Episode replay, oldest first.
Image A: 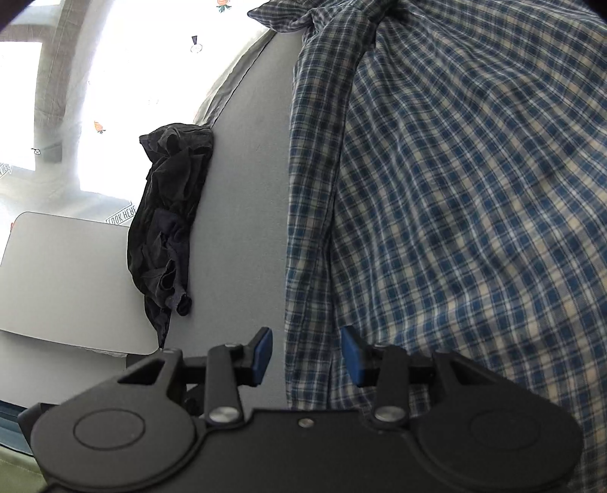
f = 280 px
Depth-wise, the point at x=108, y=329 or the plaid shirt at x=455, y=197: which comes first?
plaid shirt at x=455, y=197
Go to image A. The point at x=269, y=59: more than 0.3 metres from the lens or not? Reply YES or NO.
YES.
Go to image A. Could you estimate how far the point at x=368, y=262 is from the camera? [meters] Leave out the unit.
0.166
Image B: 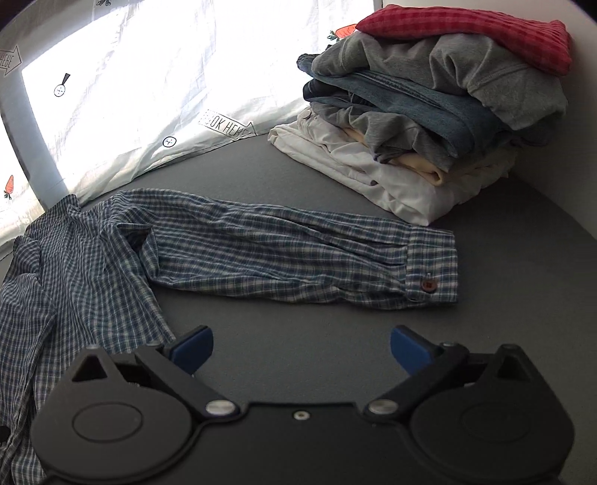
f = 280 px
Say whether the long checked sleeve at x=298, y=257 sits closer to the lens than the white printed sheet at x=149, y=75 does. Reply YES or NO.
YES.
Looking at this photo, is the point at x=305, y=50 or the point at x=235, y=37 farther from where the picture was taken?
point at x=305, y=50
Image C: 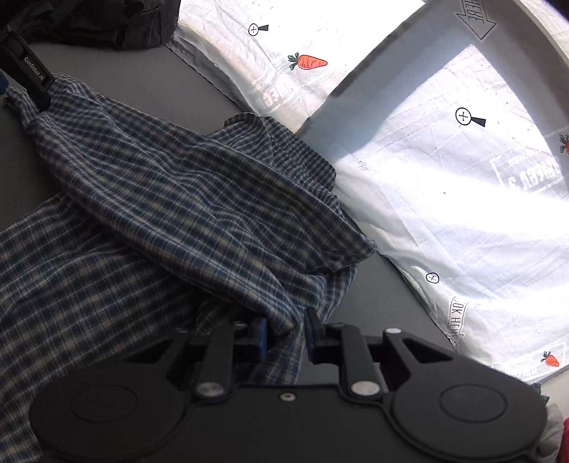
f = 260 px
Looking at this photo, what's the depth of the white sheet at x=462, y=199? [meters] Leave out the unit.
0.360
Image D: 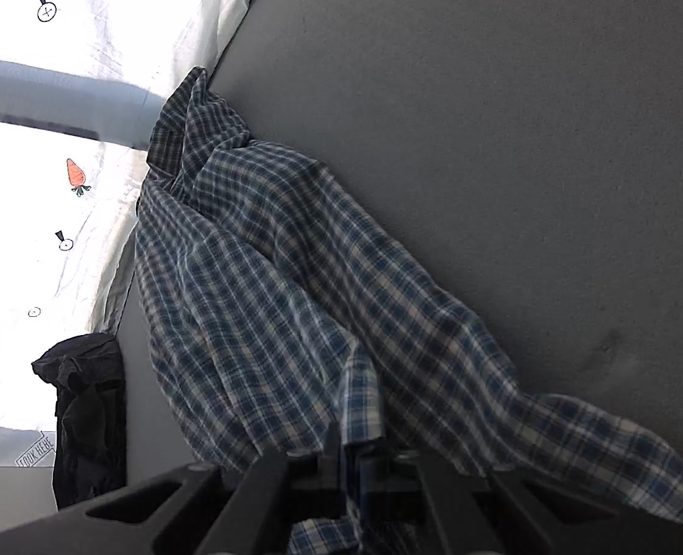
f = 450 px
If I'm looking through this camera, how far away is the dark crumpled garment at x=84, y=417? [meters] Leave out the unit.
0.663
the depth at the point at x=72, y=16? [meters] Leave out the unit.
0.441
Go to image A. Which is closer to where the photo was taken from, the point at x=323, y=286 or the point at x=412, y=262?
point at x=412, y=262
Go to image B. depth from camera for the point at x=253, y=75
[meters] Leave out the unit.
0.466
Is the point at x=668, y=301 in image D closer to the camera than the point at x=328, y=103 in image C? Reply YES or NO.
YES.
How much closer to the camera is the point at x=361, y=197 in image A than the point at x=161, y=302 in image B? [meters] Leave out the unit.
0.075
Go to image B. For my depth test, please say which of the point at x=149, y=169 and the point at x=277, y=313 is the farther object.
point at x=149, y=169
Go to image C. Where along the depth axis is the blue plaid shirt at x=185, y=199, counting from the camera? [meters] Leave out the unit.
0.169
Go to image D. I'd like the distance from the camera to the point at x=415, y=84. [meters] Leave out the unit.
0.238
